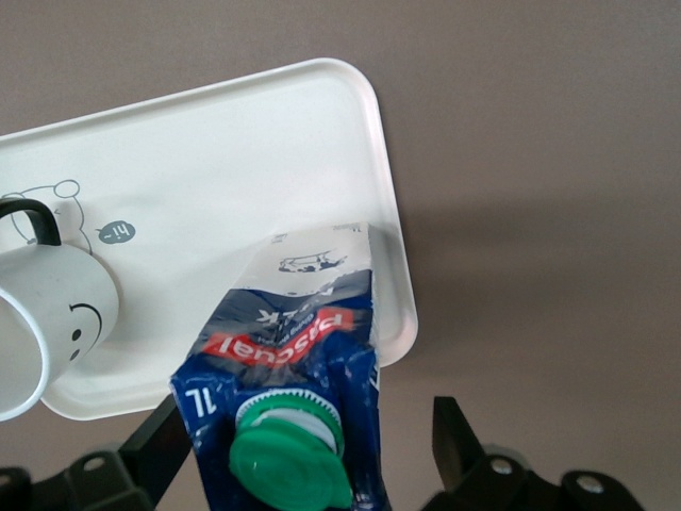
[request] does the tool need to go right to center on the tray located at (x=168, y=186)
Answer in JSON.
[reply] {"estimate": false}
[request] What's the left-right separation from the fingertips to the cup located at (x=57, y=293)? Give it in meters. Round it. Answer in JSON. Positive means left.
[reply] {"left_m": 0.16}
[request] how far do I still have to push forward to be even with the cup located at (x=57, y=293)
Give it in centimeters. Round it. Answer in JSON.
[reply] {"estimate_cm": 9}
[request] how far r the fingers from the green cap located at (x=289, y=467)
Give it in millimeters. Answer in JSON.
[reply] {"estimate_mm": 57}
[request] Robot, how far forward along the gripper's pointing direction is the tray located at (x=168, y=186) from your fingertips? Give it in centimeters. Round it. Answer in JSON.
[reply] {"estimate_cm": 14}
